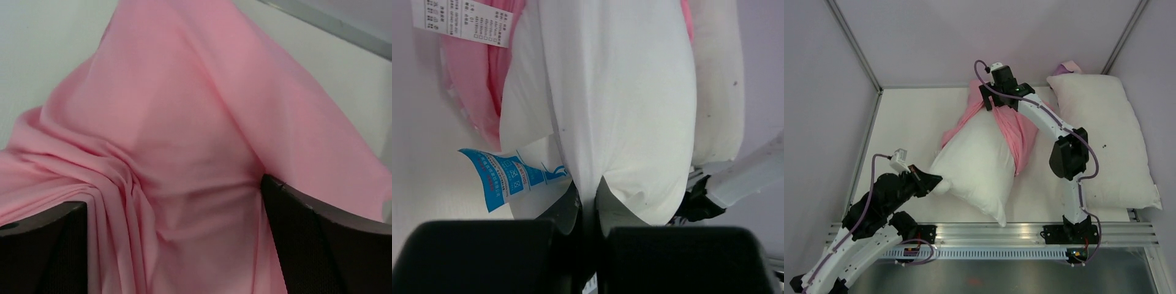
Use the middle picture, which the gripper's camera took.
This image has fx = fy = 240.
Query: Compute the depth of the surface at <771, 130> in camera coordinates. Roughly is fine.
Result: 27 in
Query: I need the actual distance from the surface at <392, 236> to the surface at <719, 27>, not the on-screen one. Roughly is fine.
Result: 29 in
Query: distance from the surface at <434, 134> to the surface at <438, 211>? Roughly is fine.
Result: 3 in
Query: If I'm looking through this camera, how far away is the surface at <392, 236>? Roughly is fine.
Result: 9 in
